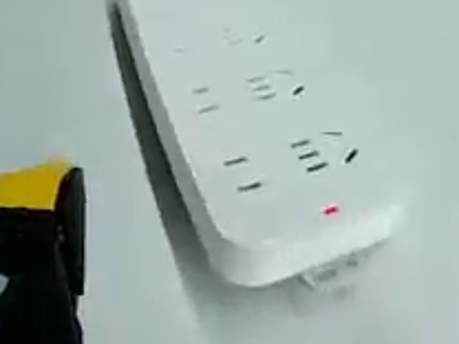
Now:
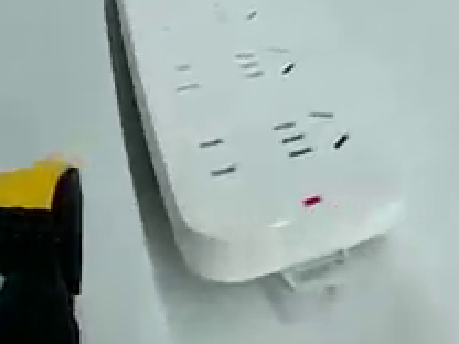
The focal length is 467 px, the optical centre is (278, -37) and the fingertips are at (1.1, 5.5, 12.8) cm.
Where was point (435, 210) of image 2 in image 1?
[431, 218]
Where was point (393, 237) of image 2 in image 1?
[395, 242]
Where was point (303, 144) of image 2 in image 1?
[318, 160]
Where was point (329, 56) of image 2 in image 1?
[327, 74]
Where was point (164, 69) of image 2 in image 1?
[182, 90]
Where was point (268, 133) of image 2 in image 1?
[287, 150]
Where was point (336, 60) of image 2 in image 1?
[333, 79]
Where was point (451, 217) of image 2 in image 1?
[446, 223]
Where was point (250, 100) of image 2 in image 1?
[266, 120]
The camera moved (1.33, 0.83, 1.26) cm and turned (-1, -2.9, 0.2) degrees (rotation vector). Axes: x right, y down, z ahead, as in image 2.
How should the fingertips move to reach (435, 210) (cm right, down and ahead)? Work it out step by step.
In image 1: (431, 218)
Lens distortion: too large to triangulate
Depth by eye ≈ 15.5 cm
Right of the camera ≈ 6.1 cm
Down from the camera ≈ 9.6 cm
Offset = (right, down, depth) - fingertips = (6.1, 9.6, 15.5) - (1.1, 5.5, 12.8) = (5.0, 4.1, 2.7) cm
Is that point where the fingertips would close? no
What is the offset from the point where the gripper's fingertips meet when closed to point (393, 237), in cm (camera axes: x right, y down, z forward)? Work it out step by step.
In image 1: (395, 242)
Lens distortion: too large to triangulate
Depth by eye ≈ 14.4 cm
Right of the camera ≈ 4.2 cm
Down from the camera ≈ 9.9 cm
Offset = (right, down, depth) - fingertips = (4.2, 9.9, 14.4) - (1.1, 5.5, 12.8) = (3.1, 4.4, 1.6) cm
Is that point where the fingertips would close? no
